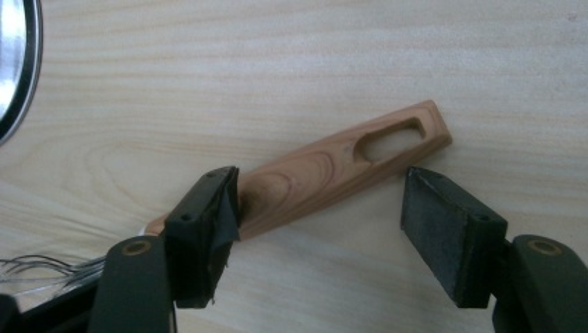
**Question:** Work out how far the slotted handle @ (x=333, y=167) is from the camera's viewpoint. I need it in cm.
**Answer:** Its depth is about 11.6 cm.

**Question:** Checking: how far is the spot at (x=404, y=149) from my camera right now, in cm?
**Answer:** It's about 10.9 cm away.

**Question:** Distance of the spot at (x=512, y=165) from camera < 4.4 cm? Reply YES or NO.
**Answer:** NO

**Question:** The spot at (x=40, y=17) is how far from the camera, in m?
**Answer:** I'd say 0.166 m.

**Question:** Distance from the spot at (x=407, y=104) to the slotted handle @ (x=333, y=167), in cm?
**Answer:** approx 3.5 cm

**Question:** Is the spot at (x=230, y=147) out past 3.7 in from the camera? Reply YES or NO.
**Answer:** YES

